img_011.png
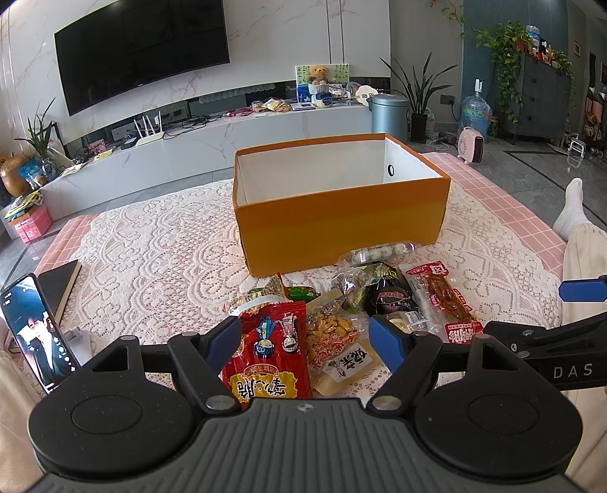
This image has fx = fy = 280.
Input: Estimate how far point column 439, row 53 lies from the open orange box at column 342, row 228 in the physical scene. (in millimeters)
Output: Measured in 3D, the distance from the open orange box at column 342, row 228 to point column 439, row 53 is 2375 mm.
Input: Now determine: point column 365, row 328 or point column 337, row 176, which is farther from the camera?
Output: Between point column 365, row 328 and point column 337, row 176, the object deeper in the scene is point column 337, row 176.
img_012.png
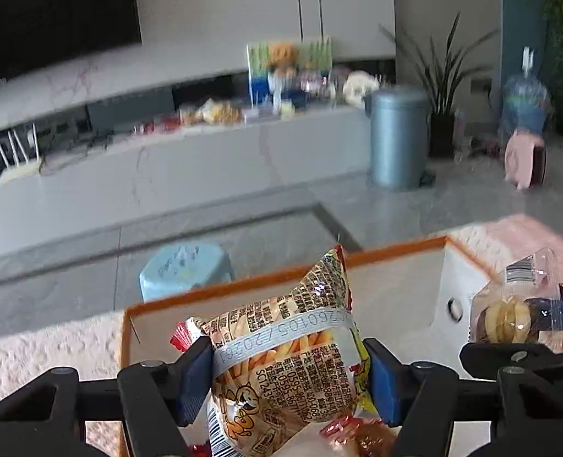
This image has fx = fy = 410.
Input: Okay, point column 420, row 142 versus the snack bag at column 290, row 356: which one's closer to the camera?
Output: Between point column 420, row 142 and the snack bag at column 290, row 356, the one more in the foreground is the snack bag at column 290, row 356.
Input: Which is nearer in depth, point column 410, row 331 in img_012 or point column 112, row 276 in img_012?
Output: Comparing point column 410, row 331 in img_012 and point column 112, row 276 in img_012, the smaller distance from the camera belongs to point column 410, row 331 in img_012.
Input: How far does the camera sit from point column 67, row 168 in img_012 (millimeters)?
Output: Point column 67, row 168 in img_012 sits 1418 mm from the camera.
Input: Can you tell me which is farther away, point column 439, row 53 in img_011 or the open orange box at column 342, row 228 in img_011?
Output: Out of point column 439, row 53 in img_011 and the open orange box at column 342, row 228 in img_011, the one further from the camera is point column 439, row 53 in img_011.
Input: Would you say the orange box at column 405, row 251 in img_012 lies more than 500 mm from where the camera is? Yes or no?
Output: no
